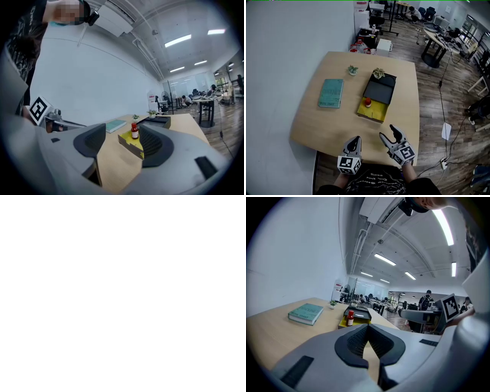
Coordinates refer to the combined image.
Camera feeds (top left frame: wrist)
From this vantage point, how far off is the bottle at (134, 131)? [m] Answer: Roughly 0.32 metres
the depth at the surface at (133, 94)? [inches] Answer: Roughly 60 inches
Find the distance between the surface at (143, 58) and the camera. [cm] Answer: Roughly 311 centimetres
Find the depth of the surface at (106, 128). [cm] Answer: Roughly 48 centimetres
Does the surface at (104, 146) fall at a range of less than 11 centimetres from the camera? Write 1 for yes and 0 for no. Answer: 0
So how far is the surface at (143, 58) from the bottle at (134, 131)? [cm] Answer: Roughly 400 centimetres
